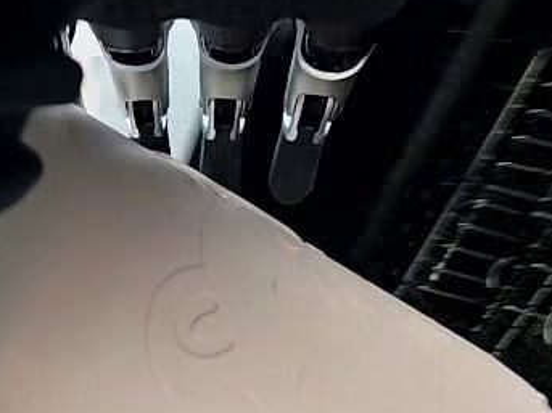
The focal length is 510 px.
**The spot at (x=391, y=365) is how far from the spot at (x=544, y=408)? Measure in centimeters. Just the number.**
4.2

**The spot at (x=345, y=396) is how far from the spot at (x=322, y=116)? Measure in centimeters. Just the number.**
8.5

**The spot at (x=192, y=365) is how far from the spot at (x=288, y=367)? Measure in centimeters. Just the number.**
1.7

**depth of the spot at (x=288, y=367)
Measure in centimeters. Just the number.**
8.9

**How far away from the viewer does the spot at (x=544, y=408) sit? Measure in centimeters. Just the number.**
11.7

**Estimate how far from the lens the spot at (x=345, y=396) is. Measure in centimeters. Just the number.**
9.2

